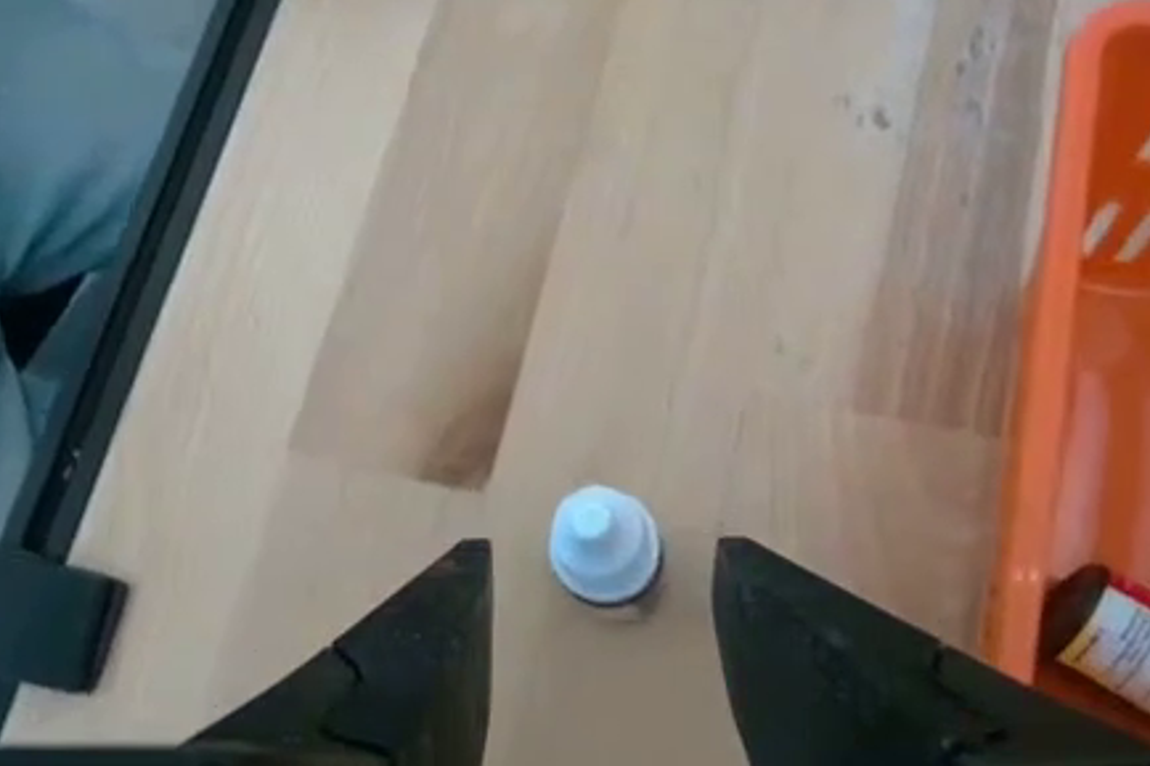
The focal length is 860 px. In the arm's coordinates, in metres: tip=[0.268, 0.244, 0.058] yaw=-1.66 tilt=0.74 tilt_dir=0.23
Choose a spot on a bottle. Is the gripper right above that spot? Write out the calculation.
Bottle: pixel (600, 547)
Where the gripper would land: (631, 597)
Error right in the image ≈ -0.003 m
Error up in the image ≈ 0.007 m
Image right, in the arm's axes = (cos(yaw), sin(yaw)) = (cos(-1.66), sin(-1.66)) = (-0.089, -0.996)
Image up, in the arm's axes = (-sin(yaw), cos(yaw)) = (0.996, -0.089)
Move = error right · image right + error up · image up = -0.003 · (-0.089, -0.996) + 0.007 · (0.996, -0.089) = (0.007, 0.002) m
Target = tip + move = (0.268, 0.244) + (0.007, 0.002) = (0.275, 0.246) m
Distance to move = √(0.007² + 0.002²) = 0.007 m
Lined up (within 0.02 m)? 0.007 < 0.02, so yes
